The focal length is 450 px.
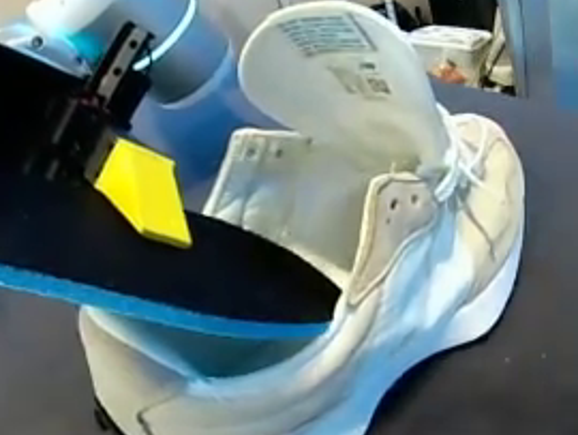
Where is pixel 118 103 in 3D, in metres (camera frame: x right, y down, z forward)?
(-0.080, -0.057, 0.204)

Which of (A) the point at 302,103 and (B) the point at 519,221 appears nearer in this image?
(A) the point at 302,103

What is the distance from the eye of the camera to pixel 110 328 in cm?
13.7

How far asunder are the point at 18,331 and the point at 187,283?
306mm

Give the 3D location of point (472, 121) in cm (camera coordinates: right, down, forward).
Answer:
(11.5, -6.3, 26.6)

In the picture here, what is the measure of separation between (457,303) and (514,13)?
69.8cm

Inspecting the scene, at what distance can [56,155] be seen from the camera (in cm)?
18.5

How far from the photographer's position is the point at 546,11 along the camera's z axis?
566mm

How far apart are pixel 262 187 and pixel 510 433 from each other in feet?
0.544

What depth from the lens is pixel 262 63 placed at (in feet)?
0.585

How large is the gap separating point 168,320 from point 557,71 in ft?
2.382

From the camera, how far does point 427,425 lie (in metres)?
0.193

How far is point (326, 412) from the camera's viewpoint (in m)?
0.170

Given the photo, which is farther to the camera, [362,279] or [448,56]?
[448,56]

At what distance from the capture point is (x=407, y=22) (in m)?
2.567

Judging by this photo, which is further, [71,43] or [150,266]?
[71,43]

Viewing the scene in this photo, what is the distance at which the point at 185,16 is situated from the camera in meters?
0.315

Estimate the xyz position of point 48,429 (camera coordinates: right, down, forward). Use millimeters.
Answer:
(-158, 136, 243)

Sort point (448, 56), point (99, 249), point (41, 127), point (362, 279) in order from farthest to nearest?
point (448, 56), point (41, 127), point (362, 279), point (99, 249)

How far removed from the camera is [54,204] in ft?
0.390

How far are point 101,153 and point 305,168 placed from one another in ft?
0.322

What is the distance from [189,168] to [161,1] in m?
0.205

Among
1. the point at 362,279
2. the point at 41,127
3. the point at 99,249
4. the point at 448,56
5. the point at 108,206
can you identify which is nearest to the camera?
the point at 99,249
